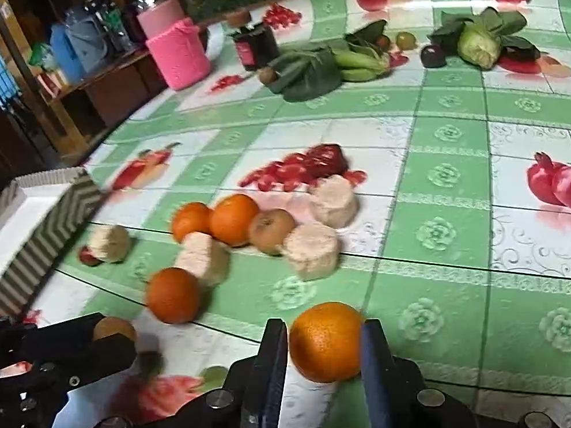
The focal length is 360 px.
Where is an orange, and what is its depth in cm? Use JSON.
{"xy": [325, 342], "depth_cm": 12.9}
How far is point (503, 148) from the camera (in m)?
0.216
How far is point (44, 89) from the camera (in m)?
1.450
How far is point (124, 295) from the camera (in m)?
0.218
